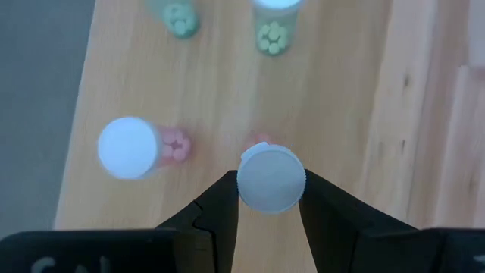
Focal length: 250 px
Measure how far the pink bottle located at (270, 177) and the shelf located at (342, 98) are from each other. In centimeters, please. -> 9.2 centimeters
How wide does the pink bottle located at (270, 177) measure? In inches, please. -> 1.0 inches
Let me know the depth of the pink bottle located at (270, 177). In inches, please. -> 3.6 inches
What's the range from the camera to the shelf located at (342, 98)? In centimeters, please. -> 15.6 centimeters
